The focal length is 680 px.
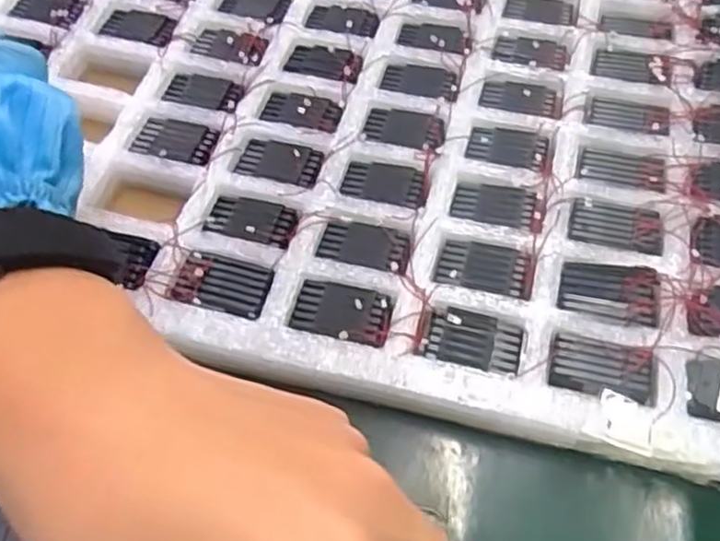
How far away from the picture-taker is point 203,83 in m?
0.369

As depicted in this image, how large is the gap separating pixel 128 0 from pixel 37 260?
0.774 ft

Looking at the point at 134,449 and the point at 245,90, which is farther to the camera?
the point at 245,90

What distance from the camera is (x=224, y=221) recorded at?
324mm

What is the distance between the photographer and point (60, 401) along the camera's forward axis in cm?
20.1

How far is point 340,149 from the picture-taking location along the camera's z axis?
1.087 ft

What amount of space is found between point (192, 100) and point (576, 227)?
205 millimetres

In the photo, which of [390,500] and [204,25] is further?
[204,25]

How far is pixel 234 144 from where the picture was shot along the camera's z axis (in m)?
0.342

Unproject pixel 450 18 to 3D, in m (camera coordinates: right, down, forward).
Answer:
(0.052, -0.144, 0.374)

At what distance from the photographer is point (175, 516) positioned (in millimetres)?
187

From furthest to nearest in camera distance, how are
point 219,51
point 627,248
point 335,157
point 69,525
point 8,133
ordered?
point 219,51, point 335,157, point 627,248, point 8,133, point 69,525

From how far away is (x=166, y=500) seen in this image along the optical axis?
0.618ft

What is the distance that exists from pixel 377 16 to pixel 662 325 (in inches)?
9.11

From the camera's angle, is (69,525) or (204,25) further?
(204,25)

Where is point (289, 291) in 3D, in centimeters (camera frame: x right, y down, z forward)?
(-2.9, 0.8, 30.1)

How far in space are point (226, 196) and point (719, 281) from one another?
225mm

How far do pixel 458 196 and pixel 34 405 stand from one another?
19.0cm

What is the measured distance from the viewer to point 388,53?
0.366 meters

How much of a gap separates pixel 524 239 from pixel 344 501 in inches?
5.93

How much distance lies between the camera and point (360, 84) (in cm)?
35.5

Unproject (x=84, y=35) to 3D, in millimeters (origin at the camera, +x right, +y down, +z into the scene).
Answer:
(-151, -131, 388)

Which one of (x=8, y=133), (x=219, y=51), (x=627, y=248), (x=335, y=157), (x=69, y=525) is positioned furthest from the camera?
(x=219, y=51)
